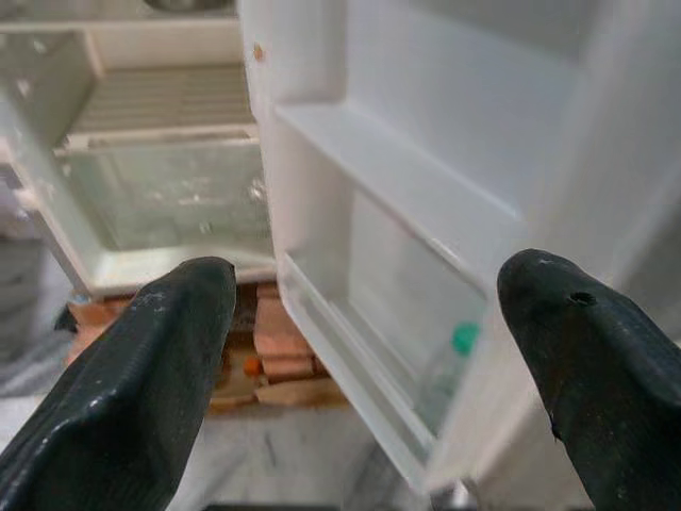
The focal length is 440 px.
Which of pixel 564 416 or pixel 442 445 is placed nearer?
pixel 564 416

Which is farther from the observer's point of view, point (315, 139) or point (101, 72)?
point (101, 72)

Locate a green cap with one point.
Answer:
[463,340]

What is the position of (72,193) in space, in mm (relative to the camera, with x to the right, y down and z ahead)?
(-429, -96, 682)

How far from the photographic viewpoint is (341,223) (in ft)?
1.831

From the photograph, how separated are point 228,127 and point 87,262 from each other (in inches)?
13.07

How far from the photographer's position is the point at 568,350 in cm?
7.6

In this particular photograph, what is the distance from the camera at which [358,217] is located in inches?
21.16

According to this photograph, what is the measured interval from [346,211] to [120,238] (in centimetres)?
48.9

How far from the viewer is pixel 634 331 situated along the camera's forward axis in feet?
0.219

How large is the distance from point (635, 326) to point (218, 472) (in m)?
0.820

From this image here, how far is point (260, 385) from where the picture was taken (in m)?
0.823

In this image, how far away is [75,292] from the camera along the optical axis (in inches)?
31.20

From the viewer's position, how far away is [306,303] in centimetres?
63.6

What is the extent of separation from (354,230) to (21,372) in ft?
2.569

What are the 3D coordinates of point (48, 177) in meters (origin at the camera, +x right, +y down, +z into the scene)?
(-0.426, -0.111, 0.621)

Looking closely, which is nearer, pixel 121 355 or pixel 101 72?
pixel 121 355

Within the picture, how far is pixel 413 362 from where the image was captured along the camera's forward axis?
0.498m
